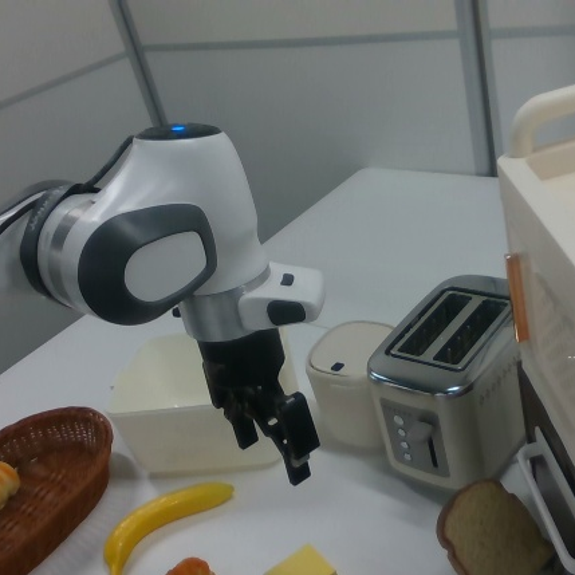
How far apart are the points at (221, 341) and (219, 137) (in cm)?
18.7
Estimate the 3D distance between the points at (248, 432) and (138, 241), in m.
0.312
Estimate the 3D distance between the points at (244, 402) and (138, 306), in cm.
18.4
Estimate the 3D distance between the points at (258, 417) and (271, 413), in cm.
1.3
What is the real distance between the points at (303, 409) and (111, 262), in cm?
23.1
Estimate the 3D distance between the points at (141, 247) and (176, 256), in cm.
3.1
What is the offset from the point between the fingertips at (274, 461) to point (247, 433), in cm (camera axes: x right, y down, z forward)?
-3.0, -2.5, 2.5
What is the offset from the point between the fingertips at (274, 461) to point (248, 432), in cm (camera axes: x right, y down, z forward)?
-2.9, -2.6, 2.5
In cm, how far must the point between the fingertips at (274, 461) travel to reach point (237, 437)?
4.8
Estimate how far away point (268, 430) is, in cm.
75.5
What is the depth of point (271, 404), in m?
0.744
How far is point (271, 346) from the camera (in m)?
0.733
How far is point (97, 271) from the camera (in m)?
0.591
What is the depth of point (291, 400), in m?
0.728
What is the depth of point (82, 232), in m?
0.597
